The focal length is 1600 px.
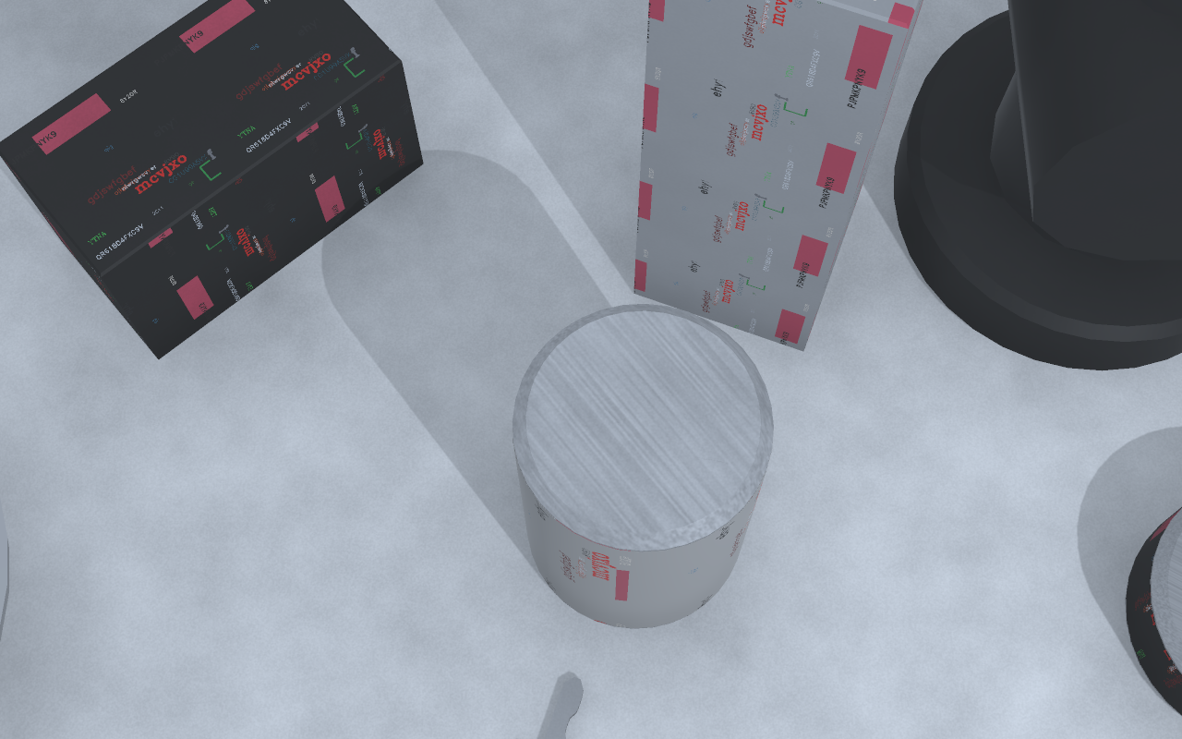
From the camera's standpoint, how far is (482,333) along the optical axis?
577 mm

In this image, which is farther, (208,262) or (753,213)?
(208,262)

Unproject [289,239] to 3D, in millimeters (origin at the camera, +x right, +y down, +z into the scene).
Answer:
(-108, -47, 573)

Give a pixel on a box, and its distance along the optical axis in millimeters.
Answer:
(218,155), 521 millimeters

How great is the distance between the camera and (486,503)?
0.554 meters

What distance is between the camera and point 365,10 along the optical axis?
626mm

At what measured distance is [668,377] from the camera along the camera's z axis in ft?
1.485

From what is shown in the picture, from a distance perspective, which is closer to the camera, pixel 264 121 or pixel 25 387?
pixel 264 121

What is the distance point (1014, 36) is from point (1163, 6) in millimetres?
68

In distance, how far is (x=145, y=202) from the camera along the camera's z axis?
1.688 ft

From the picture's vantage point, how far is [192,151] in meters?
0.521

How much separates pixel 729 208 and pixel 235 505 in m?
0.202

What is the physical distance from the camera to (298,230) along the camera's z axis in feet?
1.878

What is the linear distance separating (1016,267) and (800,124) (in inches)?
5.73

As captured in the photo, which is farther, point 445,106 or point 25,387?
point 445,106

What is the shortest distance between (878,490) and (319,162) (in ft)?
0.735

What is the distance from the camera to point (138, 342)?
1.890 ft

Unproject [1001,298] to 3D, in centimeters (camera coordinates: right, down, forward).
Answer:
(14.0, -2.4, 54.5)
